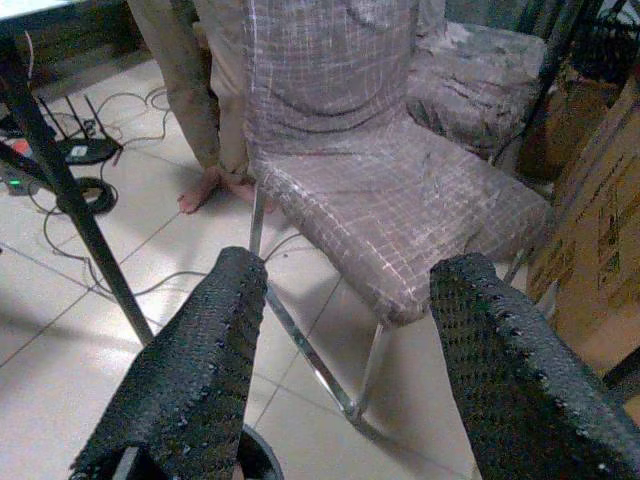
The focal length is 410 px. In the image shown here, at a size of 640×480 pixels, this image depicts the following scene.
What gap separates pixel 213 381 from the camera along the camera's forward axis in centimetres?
6.0

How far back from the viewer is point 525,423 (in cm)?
6.2

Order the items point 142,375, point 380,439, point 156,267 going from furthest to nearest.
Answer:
point 156,267 > point 380,439 > point 142,375

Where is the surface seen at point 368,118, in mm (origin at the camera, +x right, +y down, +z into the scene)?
(102, -250, 865)

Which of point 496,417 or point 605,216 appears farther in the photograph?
point 605,216

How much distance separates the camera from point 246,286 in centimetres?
8.2

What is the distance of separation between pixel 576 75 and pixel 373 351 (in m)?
1.132

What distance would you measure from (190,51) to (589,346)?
1045 mm

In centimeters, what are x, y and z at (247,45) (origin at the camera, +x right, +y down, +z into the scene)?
(-12.1, -31.7, 67.5)

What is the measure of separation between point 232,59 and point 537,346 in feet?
3.256

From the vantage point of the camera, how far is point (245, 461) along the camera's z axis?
0.616 m

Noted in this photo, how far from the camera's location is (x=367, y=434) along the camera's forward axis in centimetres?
83.1

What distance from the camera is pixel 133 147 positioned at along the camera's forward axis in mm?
1493

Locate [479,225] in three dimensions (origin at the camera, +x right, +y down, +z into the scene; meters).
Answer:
(0.258, -0.017, 0.659)

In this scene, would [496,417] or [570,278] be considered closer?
[496,417]

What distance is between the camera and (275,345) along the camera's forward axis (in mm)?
962

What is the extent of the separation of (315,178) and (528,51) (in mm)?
971

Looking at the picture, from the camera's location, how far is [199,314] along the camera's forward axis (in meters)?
0.071

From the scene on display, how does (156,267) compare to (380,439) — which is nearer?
(380,439)

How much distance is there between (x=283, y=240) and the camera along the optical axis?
3.961ft

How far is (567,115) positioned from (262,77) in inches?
42.33

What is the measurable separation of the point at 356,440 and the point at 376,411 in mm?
75

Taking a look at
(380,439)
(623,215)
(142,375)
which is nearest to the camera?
(142,375)
